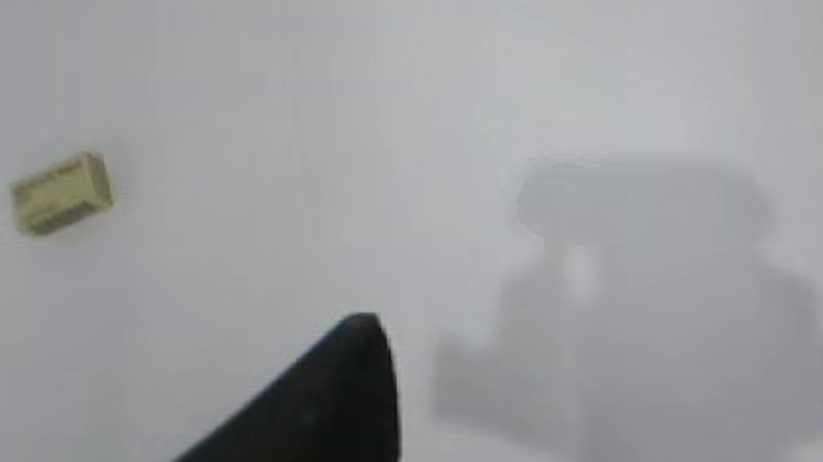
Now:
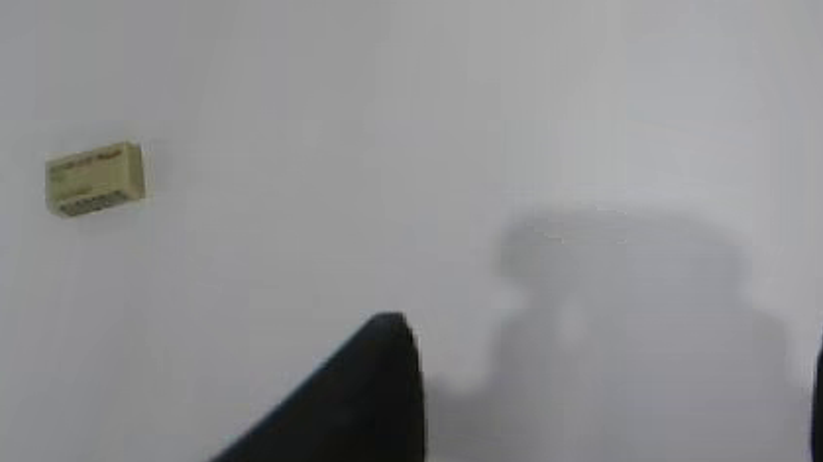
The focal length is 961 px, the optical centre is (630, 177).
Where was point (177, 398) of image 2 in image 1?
[177, 400]
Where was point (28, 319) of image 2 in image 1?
[17, 343]
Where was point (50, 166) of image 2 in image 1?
[13, 188]
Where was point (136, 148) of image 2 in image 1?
[97, 158]
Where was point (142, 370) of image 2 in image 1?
[137, 378]
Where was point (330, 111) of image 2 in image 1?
[286, 92]
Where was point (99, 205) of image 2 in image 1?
[68, 219]
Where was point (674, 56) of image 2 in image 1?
out of view
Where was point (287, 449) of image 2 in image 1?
on the gripper
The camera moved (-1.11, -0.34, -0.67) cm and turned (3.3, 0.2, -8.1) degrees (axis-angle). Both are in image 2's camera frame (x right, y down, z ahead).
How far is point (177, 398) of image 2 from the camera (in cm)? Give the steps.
Match in image 1: (177, 400)
Lens distortion: small
Without the rotation = (177, 400) rotated by (-3.3, -0.2, 8.1) degrees = (136, 392)
Disparity in x = 136 - 177 = -41 px
Pixels from centre = 136 - 630 = -494 px
Depth = (focal length * move right - pixels from centre * move ahead) / disparity = (961 * (-1.11) - (-494) * (-0.67)) / (-41) = (-1066.71 - 330.98) / (-41) = -1397.69 / (-41) = 34.1 cm
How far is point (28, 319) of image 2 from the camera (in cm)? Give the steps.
Match in image 1: (17, 343)
Lens distortion: small
Without the rotation = (17, 343) rotated by (-3.3, -0.2, 8.1) degrees = (-15, 311)
Disparity in x = -15 - 28 = -43 px
Pixels from centre = -15 - 630 = -645 px
Depth = (focal length * move right - pixels from centre * move ahead) / disparity = (961 * (-1.11) - (-645) * (-0.67)) / (-43) = (-1066.71 - 432.15) / (-43) = -1498.86 / (-43) = 34.9 cm
